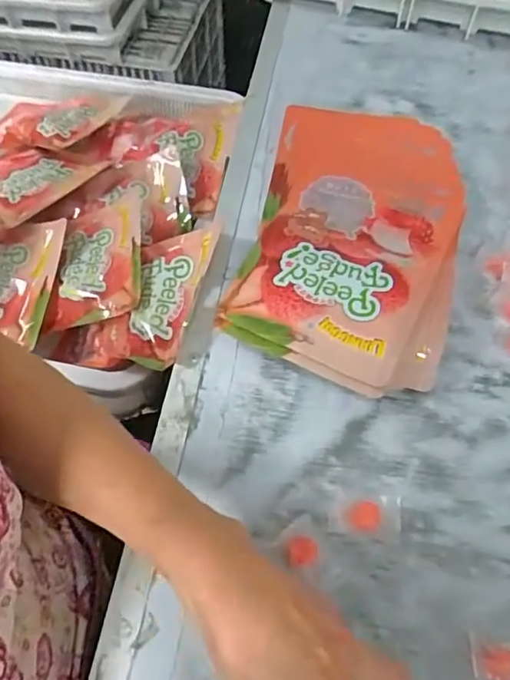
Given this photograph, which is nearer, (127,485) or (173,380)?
(127,485)

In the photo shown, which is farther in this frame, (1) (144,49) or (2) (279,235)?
(1) (144,49)

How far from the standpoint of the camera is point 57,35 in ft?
3.558

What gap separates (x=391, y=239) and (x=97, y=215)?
34.2 centimetres

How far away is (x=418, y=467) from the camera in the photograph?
1.390 feet

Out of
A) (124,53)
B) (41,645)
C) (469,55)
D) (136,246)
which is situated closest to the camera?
(41,645)

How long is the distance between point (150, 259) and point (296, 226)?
0.163 metres

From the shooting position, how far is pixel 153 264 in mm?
554

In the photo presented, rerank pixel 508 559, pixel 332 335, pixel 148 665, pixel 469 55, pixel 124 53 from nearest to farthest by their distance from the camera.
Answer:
pixel 148 665, pixel 508 559, pixel 332 335, pixel 469 55, pixel 124 53

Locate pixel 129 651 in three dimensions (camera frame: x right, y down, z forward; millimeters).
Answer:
(-81, 201, 350)

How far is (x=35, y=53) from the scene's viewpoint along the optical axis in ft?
3.699

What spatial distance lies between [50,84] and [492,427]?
79.4 centimetres

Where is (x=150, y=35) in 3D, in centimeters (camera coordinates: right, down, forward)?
(-23.0, -66.8, 118.9)

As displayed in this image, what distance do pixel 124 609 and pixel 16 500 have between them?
151 millimetres

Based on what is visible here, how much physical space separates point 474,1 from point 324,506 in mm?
676

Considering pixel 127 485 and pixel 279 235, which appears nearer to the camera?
pixel 127 485

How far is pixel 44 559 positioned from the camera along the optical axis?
1.145 ft

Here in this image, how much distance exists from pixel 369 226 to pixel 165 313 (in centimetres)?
21.4

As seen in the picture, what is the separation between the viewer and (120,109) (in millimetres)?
815

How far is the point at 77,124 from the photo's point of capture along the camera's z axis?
0.724 m

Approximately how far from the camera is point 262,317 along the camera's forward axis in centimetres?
46.5

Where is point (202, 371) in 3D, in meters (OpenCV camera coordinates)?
(-0.045, 0.027, 0.466)

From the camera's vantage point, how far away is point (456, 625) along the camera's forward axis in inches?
14.27
